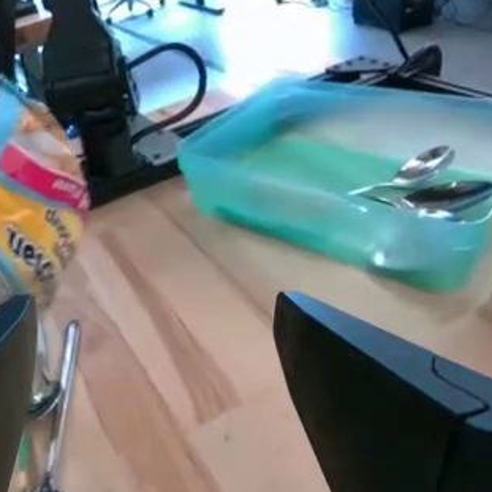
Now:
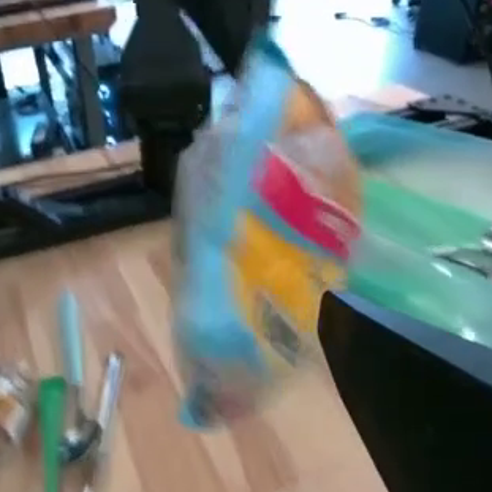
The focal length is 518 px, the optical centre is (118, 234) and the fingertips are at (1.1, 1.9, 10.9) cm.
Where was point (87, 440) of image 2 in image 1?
[51, 397]
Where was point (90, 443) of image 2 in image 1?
[55, 399]
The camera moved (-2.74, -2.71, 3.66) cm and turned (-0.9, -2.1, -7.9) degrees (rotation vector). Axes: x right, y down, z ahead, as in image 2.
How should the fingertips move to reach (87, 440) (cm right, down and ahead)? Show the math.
Match in image 1: (51, 397)
Lens distortion: small
Corrected for the turn = (51, 397) rotated by (0.9, 2.1, 7.9) degrees = (49, 378)
Disparity in y = 378 - 440 = -62 px
Pixels from centre = 378 - 234 = 144 px
Depth = (focal length * move down - pixels from centre * move ahead) / disparity = (518 * (-2.71) - 144 * 3.66) / (-62) = (-1403.78 - 527.04) / (-62) = -1930.82 / (-62) = 31.1 cm
Right of the camera = (x - centre x) * depth / focal length = (87 - 118) * 31.1 / 518 = -1.9 cm
Down from the camera = (y - centre y) * depth / focal length = (440 - 234) * 31.1 / 518 = 12.4 cm
Offset = (right, down, depth) - fingertips = (-1.9, 12.4, 31.1) - (1.1, 1.9, 10.9) = (-3.0, 10.5, 20.2) cm
If I closed now, would that point be between the fingertips? no
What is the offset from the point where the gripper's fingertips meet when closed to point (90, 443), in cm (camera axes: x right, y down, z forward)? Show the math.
Match in image 1: (55, 399)
Lens distortion: small
Corrected for the turn = (55, 399) rotated by (0.9, 2.1, 7.9) degrees = (53, 381)
Disparity in y = 381 - 443 = -62 px
Pixels from centre = 381 - 234 = 147 px
Depth = (focal length * move down - pixels from centre * move ahead) / disparity = (518 * (-2.71) - 147 * 3.66) / (-62) = (-1403.78 - 538.02) / (-62) = -1941.8 / (-62) = 31.3 cm
Right of the camera = (x - centre x) * depth / focal length = (90 - 118) * 31.3 / 518 = -1.7 cm
Down from the camera = (y - centre y) * depth / focal length = (443 - 234) * 31.3 / 518 = 12.6 cm
Offset = (right, down, depth) - fingertips = (-1.7, 12.6, 31.3) - (1.1, 1.9, 10.9) = (-2.8, 10.7, 20.4) cm
If I closed now, would that point be between the fingertips? no
